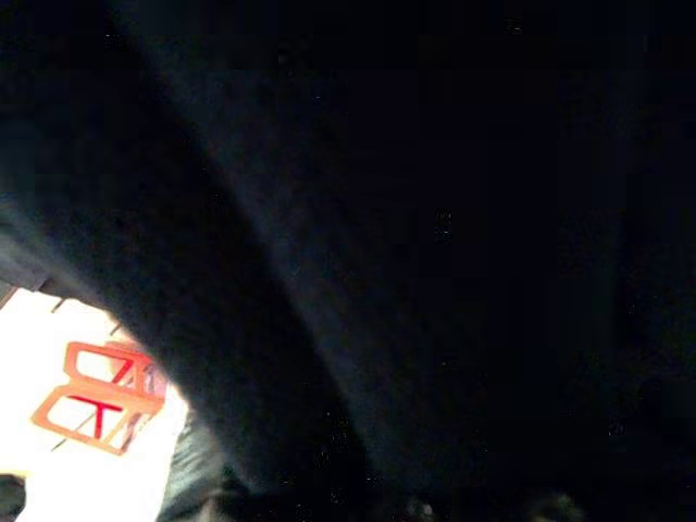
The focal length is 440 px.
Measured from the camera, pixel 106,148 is 6.1 centimeters away.
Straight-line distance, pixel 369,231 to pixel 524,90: 2.7 centimeters.
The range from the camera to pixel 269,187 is 6.2 centimeters.
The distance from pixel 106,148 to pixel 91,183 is 0.6 centimeters.
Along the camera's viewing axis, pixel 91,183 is 6.4 centimeters out.
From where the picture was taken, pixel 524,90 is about 5.7 centimeters away.
